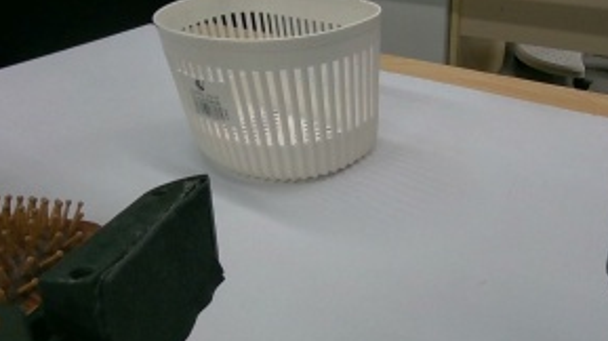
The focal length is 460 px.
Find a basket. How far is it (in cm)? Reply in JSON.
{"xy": [274, 49], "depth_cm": 25.2}
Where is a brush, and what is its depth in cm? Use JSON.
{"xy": [1, 236], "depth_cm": 23.2}
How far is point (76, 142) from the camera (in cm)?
37.0
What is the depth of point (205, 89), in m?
0.28
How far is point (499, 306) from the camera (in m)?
0.21
